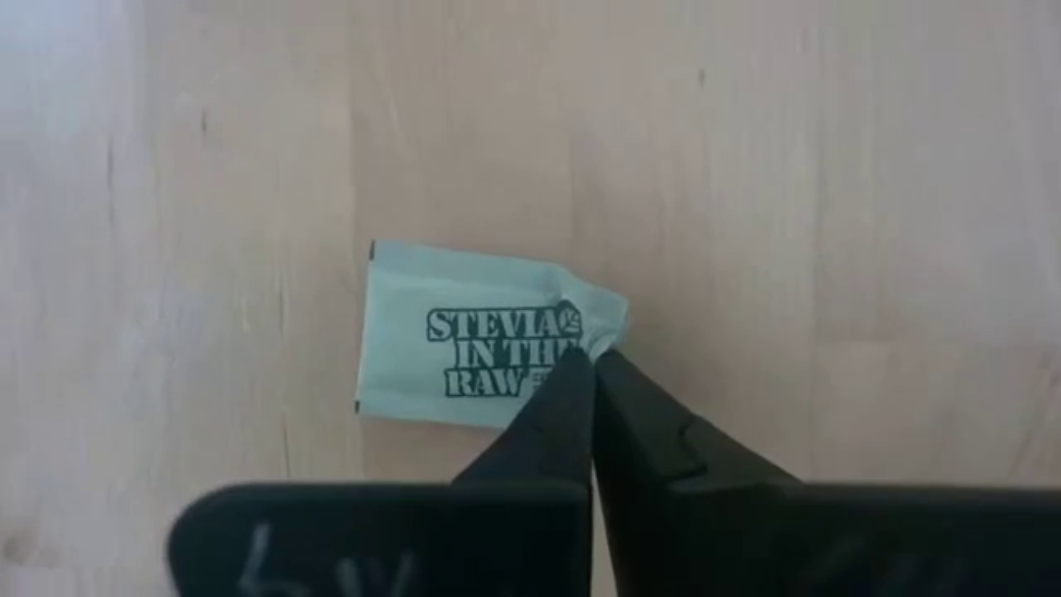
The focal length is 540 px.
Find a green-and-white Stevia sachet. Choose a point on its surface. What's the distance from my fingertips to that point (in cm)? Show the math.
Where the fingertips would meet: at (581, 390), depth ≈ 10.9 cm
Green-and-white Stevia sachet: at (476, 317), depth ≈ 10.1 cm
Ahead = object depth − fingertip depth = 10.1 − 10.9 = -0.8 cm
Right of the fingertips ≈ -2.0 cm
Down from the fingertips ≈ -1.5 cm
Straight-line distance = √(ahead² + right² + down²) = √((-0.8)² + (-2.0)² + (-1.5)²) = 2.6 cm
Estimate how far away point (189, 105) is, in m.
0.108
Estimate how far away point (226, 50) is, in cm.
10.5
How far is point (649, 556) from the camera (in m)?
0.066
